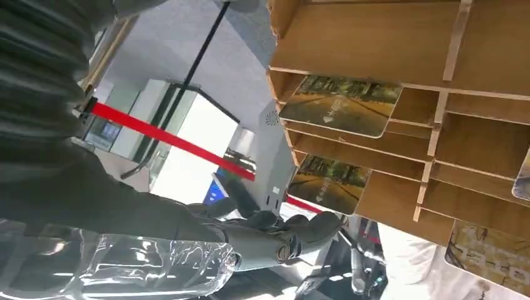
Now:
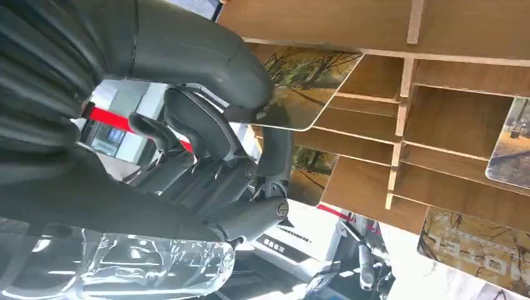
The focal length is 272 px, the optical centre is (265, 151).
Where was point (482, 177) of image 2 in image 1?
[508, 195]
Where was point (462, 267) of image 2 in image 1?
[488, 276]
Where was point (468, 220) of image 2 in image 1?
[494, 234]
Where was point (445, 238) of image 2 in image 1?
[472, 249]
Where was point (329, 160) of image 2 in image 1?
[362, 174]
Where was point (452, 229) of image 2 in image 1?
[478, 241]
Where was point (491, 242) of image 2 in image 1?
[516, 255]
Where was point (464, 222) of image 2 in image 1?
[489, 236]
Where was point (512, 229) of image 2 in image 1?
out of view
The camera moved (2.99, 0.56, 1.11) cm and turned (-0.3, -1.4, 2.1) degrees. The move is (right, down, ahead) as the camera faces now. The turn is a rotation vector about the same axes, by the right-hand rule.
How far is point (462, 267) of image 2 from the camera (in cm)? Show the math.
In image 1: (488, 276)
Lens distortion: small
Corrected for the turn = (488, 276) rotated by (0.3, 1.4, -2.1) degrees = (503, 268)
Disparity in x = 503 − 462 = 41 px
Pixels from centre = 503 − 265 = 238 px
Depth = (focal length × move right − pixels from centre × move ahead) ÷ disparity = (272 × 2.99 − 238 × 1.11) ÷ 41 = (813.28 − 264.18) ÷ 41 = 549.1 ÷ 41 = 13.4 cm
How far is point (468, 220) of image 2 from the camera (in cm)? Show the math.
In image 1: (494, 234)
Lens distortion: small
Corrected for the turn = (494, 234) rotated by (0.3, 1.4, -2.1) degrees = (508, 225)
Disparity in x = 508 − 468 = 40 px
Pixels from centre = 508 − 265 = 243 px
Depth = (focal length × move right − pixels from centre × move ahead) ÷ disparity = (272 × 2.99 − 243 × 1.11) ÷ 40 = (813.28 − 269.73) ÷ 40 = 543.55 ÷ 40 = 13.6 cm
